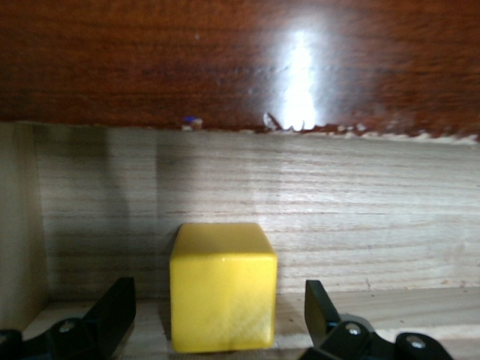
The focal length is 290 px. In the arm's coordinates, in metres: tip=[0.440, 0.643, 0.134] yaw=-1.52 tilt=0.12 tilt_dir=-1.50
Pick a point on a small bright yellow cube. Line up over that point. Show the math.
Small bright yellow cube: pixel (223, 285)
Where the gripper would land: (222, 286)
Error right in the image ≈ -0.001 m
Error up in the image ≈ 0.015 m
Image right, in the arm's axes = (cos(yaw), sin(yaw)) = (cos(-1.52), sin(-1.52)) = (0.051, -0.999)
Image up, in the arm's axes = (-sin(yaw), cos(yaw)) = (0.999, 0.051)
Move = error right × image right + error up × image up = -0.001 × (0.051, -0.999) + 0.015 × (0.999, 0.051) = (0.015, 0.002) m
New position = tip + move = (0.440, 0.643) + (0.015, 0.002) = (0.455, 0.645) m
Length of the move = √(0.015² + 0.002²) = 0.015 m
Already lined up (within 0.02 m)? 0.015 < 0.02, so yes
